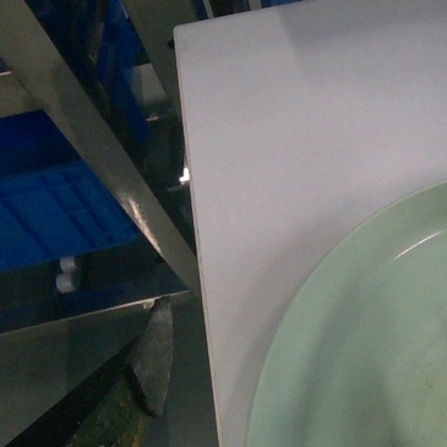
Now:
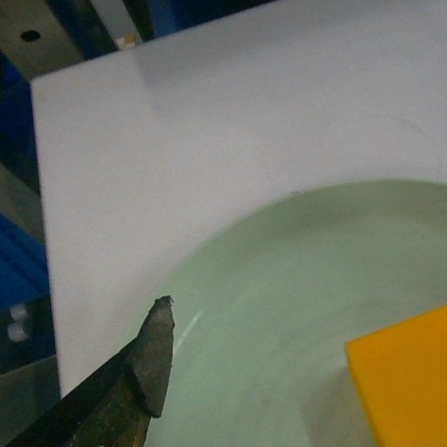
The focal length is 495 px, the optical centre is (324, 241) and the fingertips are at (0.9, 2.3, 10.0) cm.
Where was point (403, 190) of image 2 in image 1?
out of view
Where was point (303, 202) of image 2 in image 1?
out of view
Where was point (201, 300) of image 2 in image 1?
[361, 274]
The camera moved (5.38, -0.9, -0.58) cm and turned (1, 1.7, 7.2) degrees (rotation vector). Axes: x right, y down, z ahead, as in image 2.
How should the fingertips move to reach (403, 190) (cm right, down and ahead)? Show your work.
In image 1: out of view, so can't triangulate
Estimated depth ≈ 17.7 cm
Right of the camera = (x − centre x) × depth ÷ focal length = (403 − 324) × 17.7 ÷ 495 = 2.8 cm
Down from the camera = (y − centre y) × depth ÷ focal length = (190 − 241) × 17.7 ÷ 495 = -1.8 cm
Offset = (right, down, depth) − fingertips = (2.8, -1.8, 17.7) − (0.9, 2.3, 10.0) = (1.9, -4.1, 7.7) cm
Between the fingers? no
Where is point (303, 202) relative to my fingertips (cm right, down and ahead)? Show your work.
In image 1: out of view, so can't triangulate
Estimated depth ≈ 17.7 cm
Right of the camera = (x − centre x) × depth ÷ focal length = (303 − 324) × 17.7 ÷ 495 = -0.8 cm
Down from the camera = (y − centre y) × depth ÷ focal length = (202 − 241) × 17.7 ÷ 495 = -1.4 cm
Offset = (right, down, depth) − fingertips = (-0.8, -1.4, 17.7) − (0.9, 2.3, 10.0) = (-1.7, -3.7, 7.7) cm
Between the fingers? no
